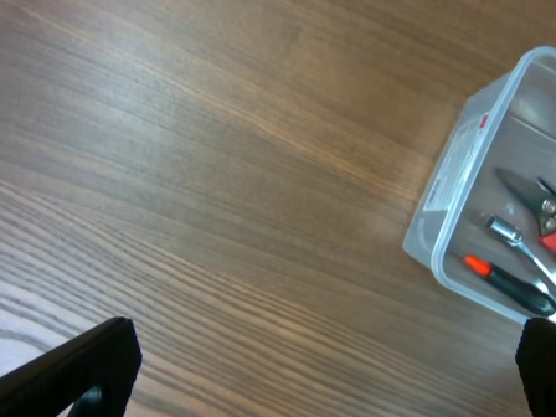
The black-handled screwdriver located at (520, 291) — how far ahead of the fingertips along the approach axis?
22 cm
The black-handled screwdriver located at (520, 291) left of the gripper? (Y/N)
N
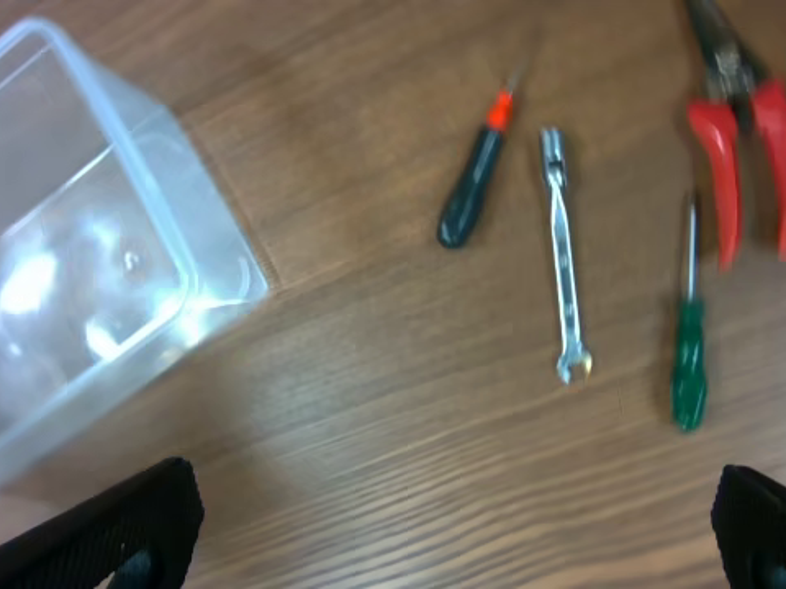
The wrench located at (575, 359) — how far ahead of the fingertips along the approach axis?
20 cm
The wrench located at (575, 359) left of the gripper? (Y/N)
N
